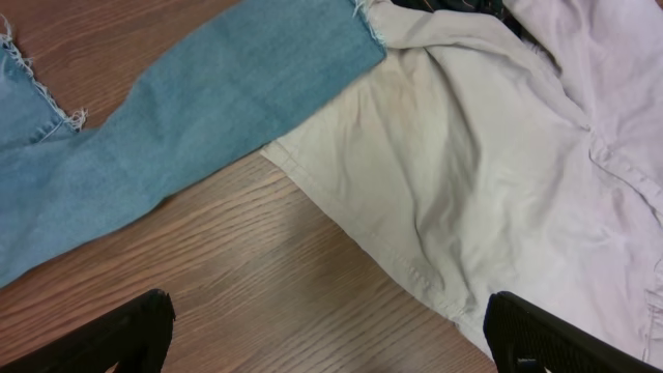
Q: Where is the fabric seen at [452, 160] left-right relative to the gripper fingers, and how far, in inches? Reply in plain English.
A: 4.9 inches right.
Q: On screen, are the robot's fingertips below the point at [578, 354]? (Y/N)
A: N.
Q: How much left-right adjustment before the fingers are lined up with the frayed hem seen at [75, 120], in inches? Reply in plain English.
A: Something like 10.6 inches left.
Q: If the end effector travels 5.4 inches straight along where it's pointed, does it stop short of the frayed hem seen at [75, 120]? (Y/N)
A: Y
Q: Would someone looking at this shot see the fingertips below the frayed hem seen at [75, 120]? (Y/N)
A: Y.
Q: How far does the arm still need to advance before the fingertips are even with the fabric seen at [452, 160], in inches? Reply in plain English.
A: That'd be 9.8 inches.
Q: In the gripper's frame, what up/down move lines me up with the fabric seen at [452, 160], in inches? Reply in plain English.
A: It's 1.9 inches down.
